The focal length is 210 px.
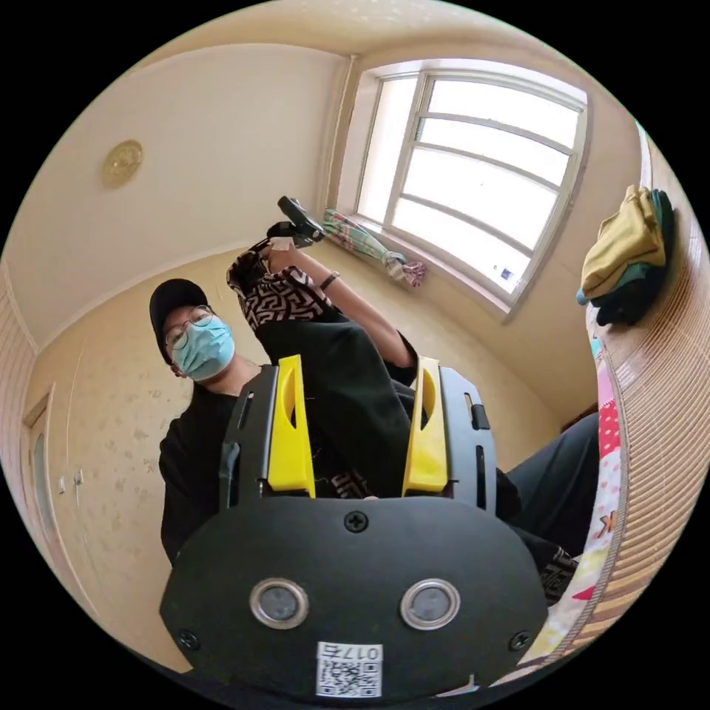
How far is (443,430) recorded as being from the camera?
73 millimetres

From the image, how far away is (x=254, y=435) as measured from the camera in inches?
2.81

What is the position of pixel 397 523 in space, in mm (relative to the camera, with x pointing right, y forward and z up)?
(11, 42, -41)

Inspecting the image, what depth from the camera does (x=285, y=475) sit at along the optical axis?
0.197 feet

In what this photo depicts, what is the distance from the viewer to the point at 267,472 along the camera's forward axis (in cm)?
6.0

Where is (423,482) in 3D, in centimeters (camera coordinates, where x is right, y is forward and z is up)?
(2.3, 5.8, -3.9)

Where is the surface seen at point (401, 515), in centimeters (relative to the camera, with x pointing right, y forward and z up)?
(1.3, 4.4, -4.0)

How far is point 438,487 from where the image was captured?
56 mm

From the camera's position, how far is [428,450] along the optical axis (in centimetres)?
6.7

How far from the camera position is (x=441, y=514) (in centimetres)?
4.3

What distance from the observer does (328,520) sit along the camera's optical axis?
44 mm

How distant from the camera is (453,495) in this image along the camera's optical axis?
0.053m
